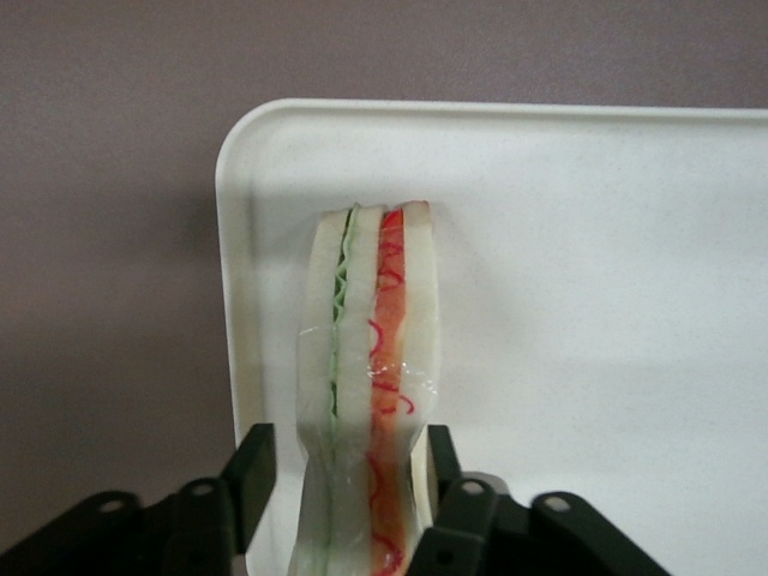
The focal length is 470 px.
**Would you say the end effector should go up or down, in its camera view, to point directly at the triangular white-bread sandwich at x=369, y=351? Tell me briefly.**
Up, in its own frame.

**I'd like the distance from the camera to the triangular white-bread sandwich at x=369, y=351. Answer in a sentence.**
It's 5.9 inches away.

